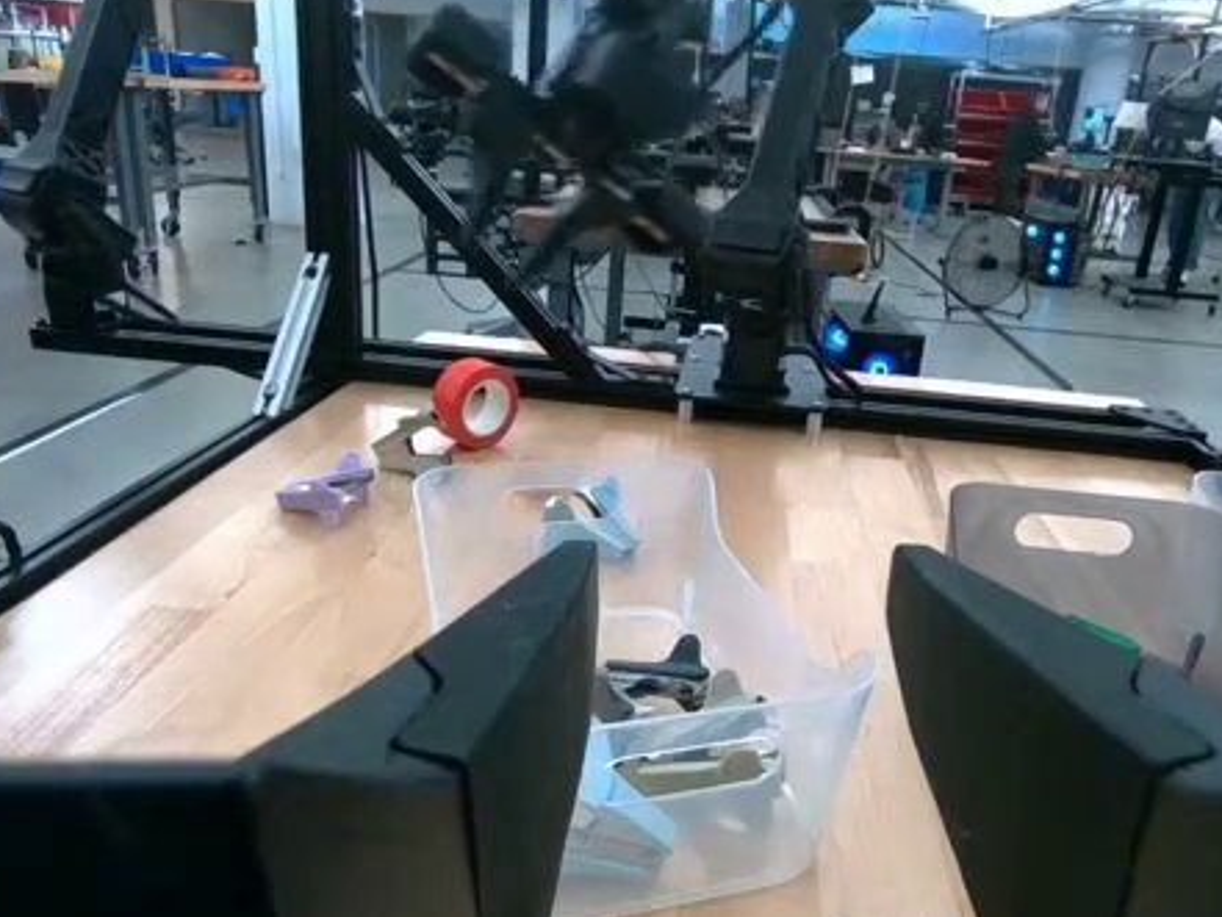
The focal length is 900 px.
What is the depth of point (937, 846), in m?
0.327
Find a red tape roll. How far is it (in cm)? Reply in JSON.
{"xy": [480, 389], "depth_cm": 68.8}
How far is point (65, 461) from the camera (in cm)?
239.3
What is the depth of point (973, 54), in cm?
461.7
